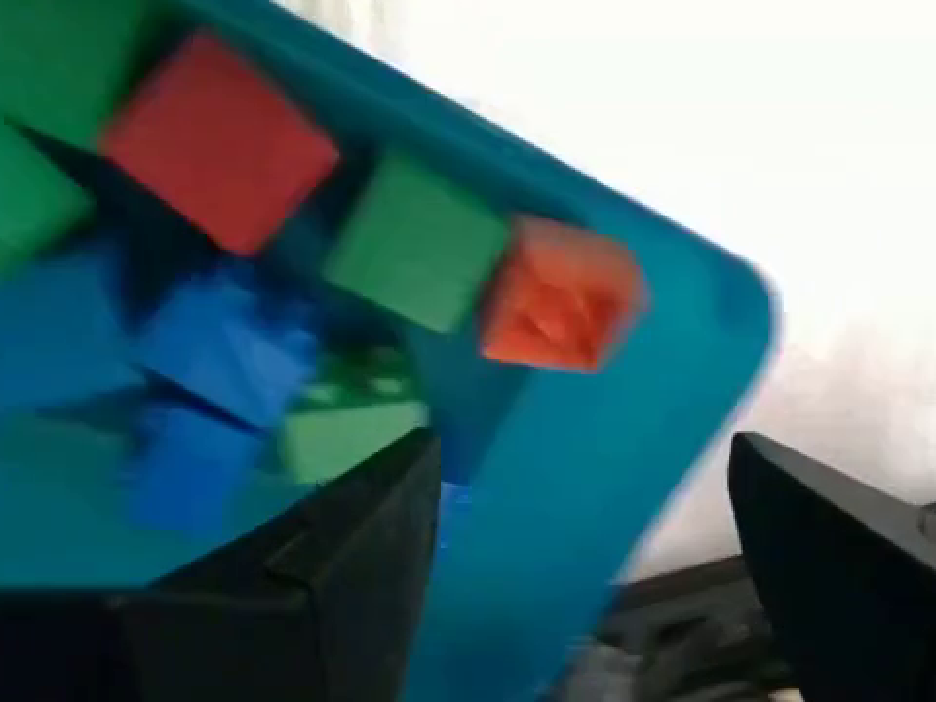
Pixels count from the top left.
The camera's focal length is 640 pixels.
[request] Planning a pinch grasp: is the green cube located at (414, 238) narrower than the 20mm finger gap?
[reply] nope
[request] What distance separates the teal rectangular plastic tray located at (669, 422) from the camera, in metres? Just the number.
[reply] 0.148
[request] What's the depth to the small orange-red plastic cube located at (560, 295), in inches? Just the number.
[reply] 5.9
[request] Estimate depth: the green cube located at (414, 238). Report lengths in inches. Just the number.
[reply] 5.3
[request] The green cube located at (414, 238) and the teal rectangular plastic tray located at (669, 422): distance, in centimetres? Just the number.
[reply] 7.0
